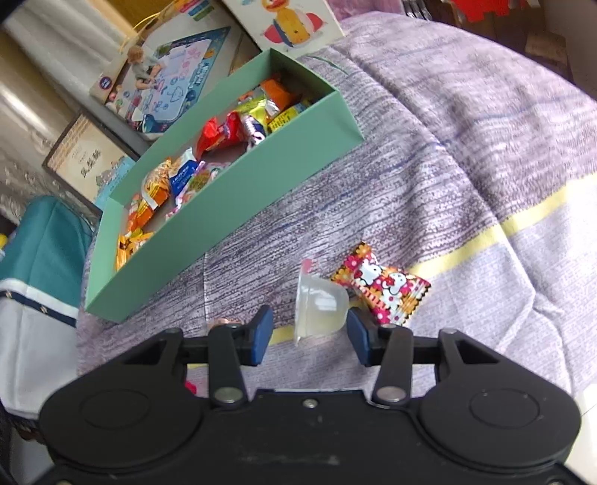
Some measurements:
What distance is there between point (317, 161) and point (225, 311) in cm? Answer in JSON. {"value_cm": 14.9}
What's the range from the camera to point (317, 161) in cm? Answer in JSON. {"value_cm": 23.2}
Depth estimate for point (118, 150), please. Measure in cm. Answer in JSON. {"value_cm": 49.9}
